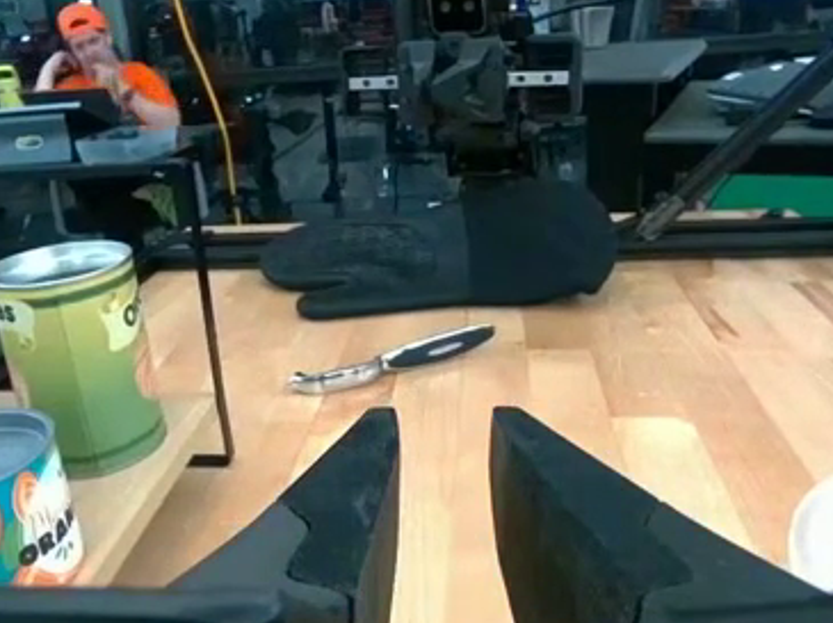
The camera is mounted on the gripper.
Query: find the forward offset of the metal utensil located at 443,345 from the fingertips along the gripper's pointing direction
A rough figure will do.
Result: Approx. 41 cm.
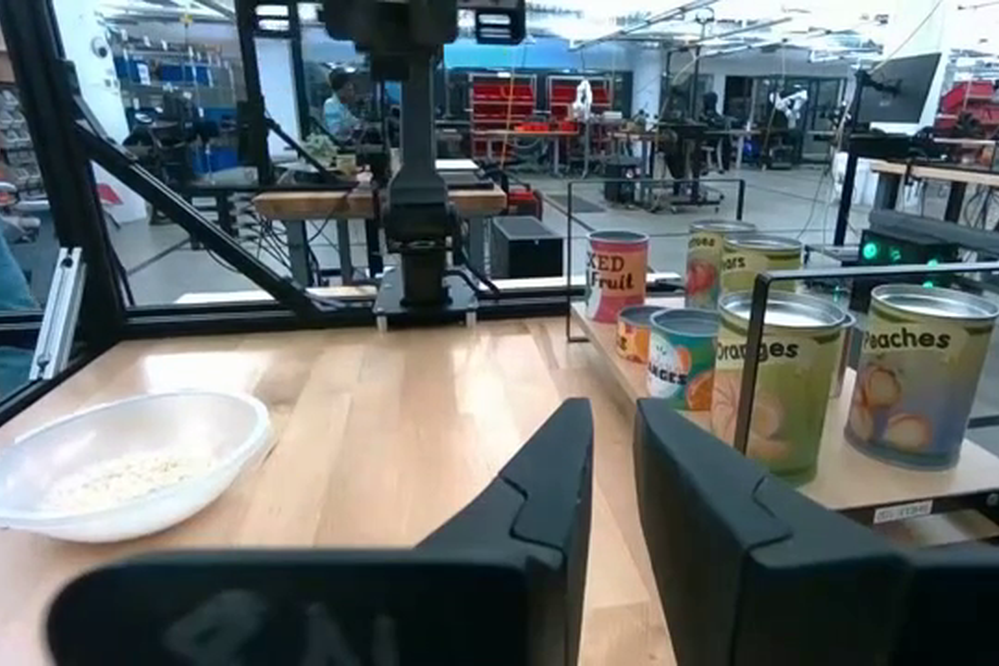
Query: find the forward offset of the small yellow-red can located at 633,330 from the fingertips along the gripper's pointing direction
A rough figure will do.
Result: Approx. 38 cm.
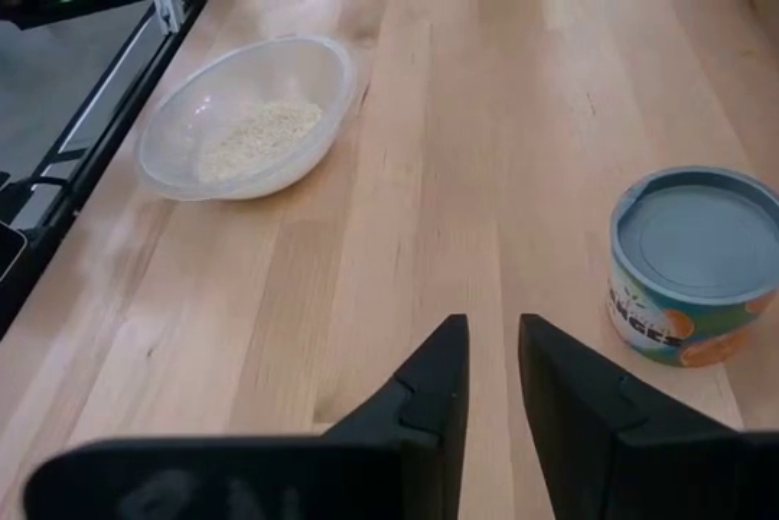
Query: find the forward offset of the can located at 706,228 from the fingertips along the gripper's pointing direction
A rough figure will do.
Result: Approx. 8 cm.
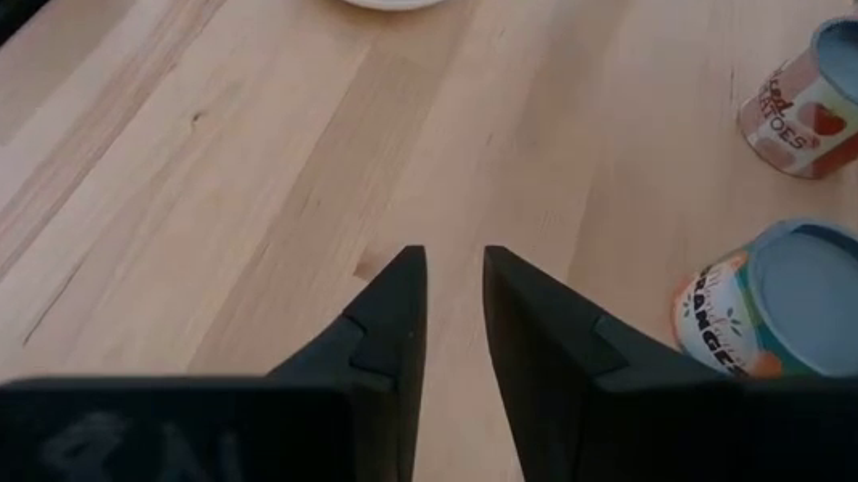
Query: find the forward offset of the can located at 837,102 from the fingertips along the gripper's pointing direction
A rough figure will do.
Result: Approx. 15 cm.
